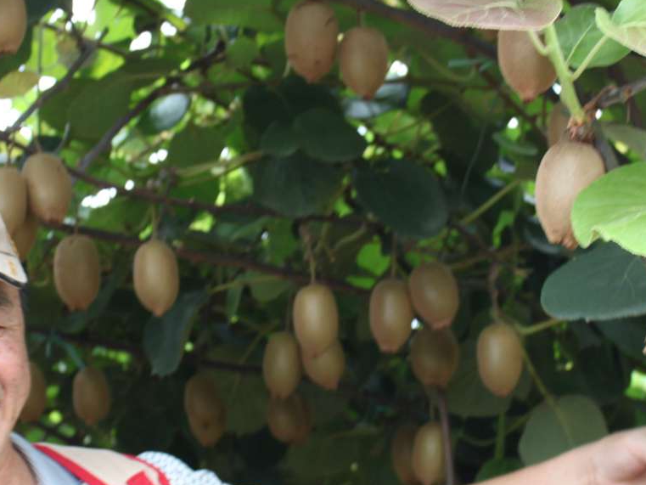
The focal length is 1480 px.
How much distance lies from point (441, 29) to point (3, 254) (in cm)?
48

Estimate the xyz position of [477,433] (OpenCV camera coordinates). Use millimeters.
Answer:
(204, 253, 1969)

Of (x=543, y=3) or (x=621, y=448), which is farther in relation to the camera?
(x=621, y=448)

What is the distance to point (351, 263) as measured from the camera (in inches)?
79.4

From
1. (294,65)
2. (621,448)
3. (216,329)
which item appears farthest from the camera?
(216,329)

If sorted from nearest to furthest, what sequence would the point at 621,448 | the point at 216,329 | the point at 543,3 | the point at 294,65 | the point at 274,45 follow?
the point at 543,3 < the point at 621,448 < the point at 294,65 < the point at 274,45 < the point at 216,329

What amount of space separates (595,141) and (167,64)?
2.98 ft

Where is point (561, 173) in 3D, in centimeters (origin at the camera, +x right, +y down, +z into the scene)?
(15, -4, 98)

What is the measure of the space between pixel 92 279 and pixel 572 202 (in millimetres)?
867

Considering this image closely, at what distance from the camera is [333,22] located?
1502 mm

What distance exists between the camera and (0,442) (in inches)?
44.6

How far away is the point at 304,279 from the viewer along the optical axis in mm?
1817

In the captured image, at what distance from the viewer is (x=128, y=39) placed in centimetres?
199

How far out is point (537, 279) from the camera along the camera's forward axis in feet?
6.14

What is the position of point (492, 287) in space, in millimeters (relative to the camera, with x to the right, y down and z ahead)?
(190, 51, 1681)

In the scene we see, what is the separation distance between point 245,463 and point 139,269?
63cm

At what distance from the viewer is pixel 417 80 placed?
1762mm

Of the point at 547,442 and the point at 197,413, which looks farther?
the point at 197,413

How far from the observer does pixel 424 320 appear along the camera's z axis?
175 cm

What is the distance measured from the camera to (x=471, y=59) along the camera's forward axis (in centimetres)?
169

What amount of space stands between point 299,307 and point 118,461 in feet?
1.47

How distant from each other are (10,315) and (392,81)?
77 cm

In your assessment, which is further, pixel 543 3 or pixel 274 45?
pixel 274 45
